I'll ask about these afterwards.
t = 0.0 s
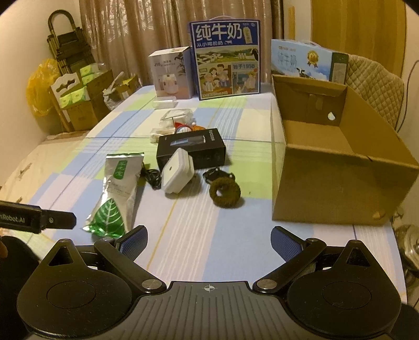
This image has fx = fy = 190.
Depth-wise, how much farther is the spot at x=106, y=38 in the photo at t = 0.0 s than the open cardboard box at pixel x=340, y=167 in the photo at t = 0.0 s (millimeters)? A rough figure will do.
About 1147 millimeters.
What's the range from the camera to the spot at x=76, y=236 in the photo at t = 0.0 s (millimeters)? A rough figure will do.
Close to 273 millimeters.
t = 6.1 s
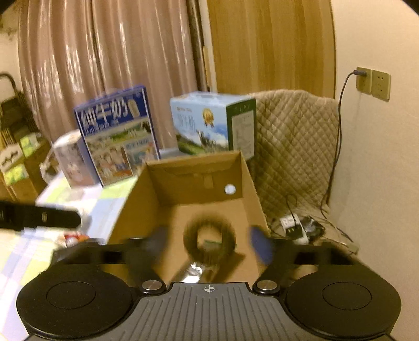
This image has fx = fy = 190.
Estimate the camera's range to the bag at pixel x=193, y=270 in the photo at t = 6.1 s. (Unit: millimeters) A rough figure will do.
Looks like 261 millimeters.
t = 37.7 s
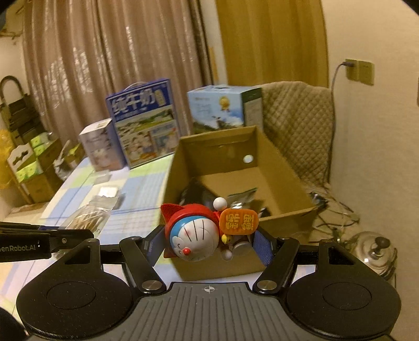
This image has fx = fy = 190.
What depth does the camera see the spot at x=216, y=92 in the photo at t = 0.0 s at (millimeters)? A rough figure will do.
I'd say 608 millimeters.
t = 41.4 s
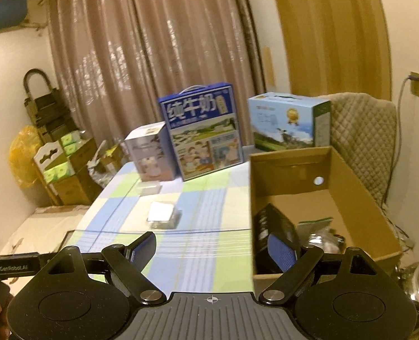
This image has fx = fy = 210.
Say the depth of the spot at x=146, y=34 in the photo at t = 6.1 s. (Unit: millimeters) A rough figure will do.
1105 millimeters from the camera.
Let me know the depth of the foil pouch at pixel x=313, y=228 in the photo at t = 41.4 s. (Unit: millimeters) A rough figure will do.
Its depth is about 361 millimeters.
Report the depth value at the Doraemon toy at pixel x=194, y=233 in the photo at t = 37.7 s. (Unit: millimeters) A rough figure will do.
Somewhere near 115 millimeters.
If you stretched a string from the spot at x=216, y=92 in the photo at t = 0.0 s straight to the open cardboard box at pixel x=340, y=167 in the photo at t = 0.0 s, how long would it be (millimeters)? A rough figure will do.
About 523 millimeters apart.
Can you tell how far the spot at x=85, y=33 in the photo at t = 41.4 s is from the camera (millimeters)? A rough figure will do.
The spot at x=85, y=33 in the photo at t = 41.4 s sits about 1313 millimeters away.
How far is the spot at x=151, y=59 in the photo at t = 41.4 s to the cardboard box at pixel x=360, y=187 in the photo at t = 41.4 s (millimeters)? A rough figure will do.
Roughly 1574 millimeters in a straight line.
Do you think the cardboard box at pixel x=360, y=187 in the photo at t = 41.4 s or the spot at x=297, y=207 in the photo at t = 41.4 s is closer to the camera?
The cardboard box at pixel x=360, y=187 in the photo at t = 41.4 s is closer.
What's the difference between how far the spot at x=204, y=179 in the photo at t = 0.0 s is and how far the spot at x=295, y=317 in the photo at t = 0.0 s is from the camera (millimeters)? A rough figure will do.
Something like 310 millimeters.
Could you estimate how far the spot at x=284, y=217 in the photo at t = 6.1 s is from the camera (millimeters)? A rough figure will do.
It's 751 millimeters away.
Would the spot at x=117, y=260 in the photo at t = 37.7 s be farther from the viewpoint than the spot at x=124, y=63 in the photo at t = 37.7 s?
No.
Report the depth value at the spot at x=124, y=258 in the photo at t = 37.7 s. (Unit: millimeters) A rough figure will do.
Depth: 75 millimeters.
